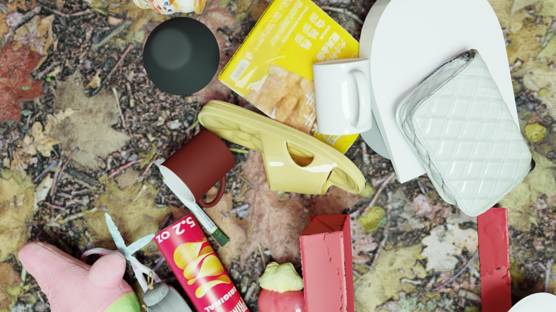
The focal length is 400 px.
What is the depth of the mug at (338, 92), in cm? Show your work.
Edge pixels: (342, 59), (342, 135)
Actual span ~ 9.9 cm
Span in pixels = 135 - 59 = 76 px
Distance from the camera = focal length * actual span / span in pixels = 400 * 9.9 / 76 = 52.1 cm
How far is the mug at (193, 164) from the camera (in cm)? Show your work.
Edge pixels: (174, 152), (219, 200)
Actual span ~ 9.7 cm
Span in pixels = sqrt((219 - 174)**2 + (200 - 152)**2) = 66 px
Distance from the camera = focal length * actual span / span in pixels = 400 * 9.7 / 66 = 58.8 cm
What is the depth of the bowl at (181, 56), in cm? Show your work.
Edge pixels: (181, 17), (181, 95)
Actual span ~ 11.9 cm
Span in pixels = 95 - 17 = 78 px
Distance from the camera = focal length * actual span / span in pixels = 400 * 11.9 / 78 = 61.0 cm
